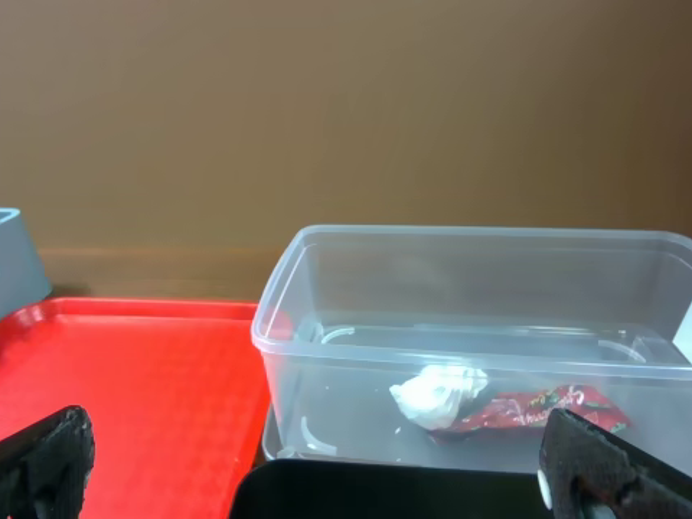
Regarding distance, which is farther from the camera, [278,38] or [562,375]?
[278,38]

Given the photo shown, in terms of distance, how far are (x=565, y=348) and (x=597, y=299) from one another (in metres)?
0.051

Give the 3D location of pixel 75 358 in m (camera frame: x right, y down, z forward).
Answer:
(-0.250, 0.091, 0.416)

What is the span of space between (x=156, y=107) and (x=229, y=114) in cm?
9.4

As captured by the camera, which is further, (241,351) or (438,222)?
(438,222)

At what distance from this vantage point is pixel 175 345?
43.5cm

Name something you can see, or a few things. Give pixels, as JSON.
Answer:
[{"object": "clear tub", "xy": [511, 359]}]

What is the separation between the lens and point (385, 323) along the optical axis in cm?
45.3

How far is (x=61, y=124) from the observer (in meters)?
0.583

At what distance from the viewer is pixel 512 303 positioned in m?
0.433

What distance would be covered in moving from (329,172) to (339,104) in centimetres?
8.3

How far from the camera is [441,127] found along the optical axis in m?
0.567

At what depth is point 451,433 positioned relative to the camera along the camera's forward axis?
28.7cm

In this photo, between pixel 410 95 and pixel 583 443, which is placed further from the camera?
pixel 410 95

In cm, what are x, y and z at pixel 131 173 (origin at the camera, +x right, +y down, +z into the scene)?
(-28.6, -11.5, 60.5)

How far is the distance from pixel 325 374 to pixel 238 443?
10.8 centimetres

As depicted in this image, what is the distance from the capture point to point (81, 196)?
2.039 ft

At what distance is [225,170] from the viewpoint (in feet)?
1.964
